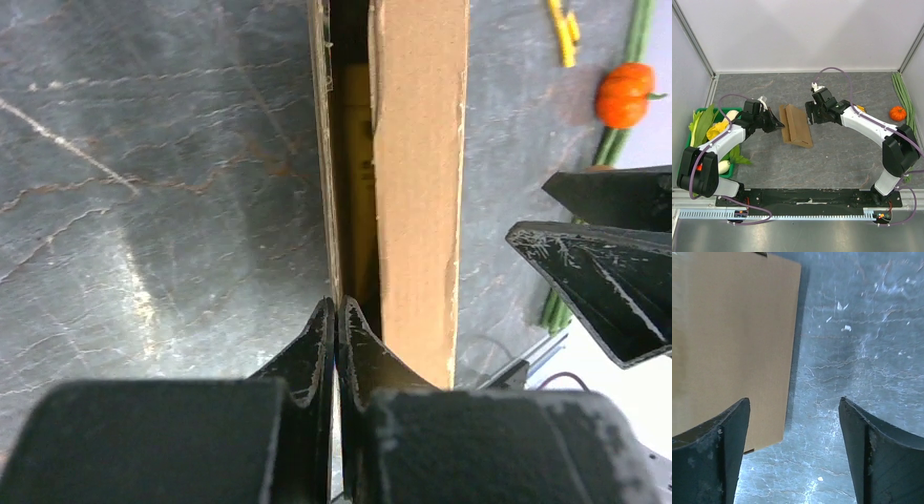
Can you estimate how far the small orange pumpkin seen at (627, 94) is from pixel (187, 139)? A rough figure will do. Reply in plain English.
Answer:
About 56 cm, straight-line.
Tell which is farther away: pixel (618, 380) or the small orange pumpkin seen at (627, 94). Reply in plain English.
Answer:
I'd go with pixel (618, 380).
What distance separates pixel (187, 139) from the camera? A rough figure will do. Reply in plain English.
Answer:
The depth is 19 cm.
